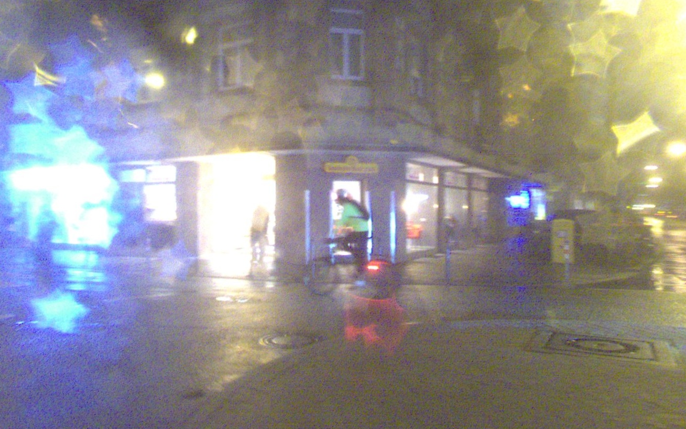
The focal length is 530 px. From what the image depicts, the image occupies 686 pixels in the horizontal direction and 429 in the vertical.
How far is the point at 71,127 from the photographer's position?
64.1 feet

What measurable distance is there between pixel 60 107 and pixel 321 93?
11659mm

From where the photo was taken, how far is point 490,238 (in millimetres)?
25478

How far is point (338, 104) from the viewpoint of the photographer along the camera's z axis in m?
14.7

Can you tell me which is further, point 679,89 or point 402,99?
point 679,89

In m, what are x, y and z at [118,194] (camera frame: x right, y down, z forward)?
(-7.87, -0.66, 17.76)

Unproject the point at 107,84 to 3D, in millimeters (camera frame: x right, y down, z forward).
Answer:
(-8464, -4549, 18058)

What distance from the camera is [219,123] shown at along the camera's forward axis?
1586 cm

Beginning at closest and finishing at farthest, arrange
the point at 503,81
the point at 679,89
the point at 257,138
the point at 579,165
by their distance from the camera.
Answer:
the point at 257,138 → the point at 679,89 → the point at 503,81 → the point at 579,165

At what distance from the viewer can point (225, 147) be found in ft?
46.0

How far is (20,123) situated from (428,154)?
56.7 ft

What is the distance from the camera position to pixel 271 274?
41.4ft

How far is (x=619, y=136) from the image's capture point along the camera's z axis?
17.2 meters

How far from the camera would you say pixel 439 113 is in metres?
18.7

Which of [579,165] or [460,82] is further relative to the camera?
[579,165]

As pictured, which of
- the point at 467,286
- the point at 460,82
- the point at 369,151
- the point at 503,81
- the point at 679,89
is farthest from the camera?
the point at 503,81

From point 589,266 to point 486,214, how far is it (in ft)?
30.5

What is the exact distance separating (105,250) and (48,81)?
7.27m

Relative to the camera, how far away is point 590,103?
1821 cm

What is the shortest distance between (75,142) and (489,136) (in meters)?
18.3

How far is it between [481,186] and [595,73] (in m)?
6.52

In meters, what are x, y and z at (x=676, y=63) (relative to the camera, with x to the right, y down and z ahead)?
(11.11, -4.94, 18.86)

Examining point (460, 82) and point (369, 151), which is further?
point (460, 82)
